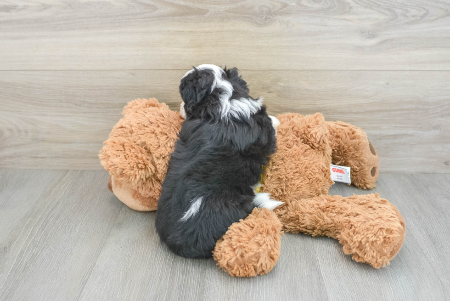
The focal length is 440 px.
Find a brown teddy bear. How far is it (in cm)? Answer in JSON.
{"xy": [280, 178], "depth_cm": 64.0}
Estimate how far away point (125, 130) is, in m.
0.629
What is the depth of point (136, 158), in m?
0.603
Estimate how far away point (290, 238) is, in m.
0.631
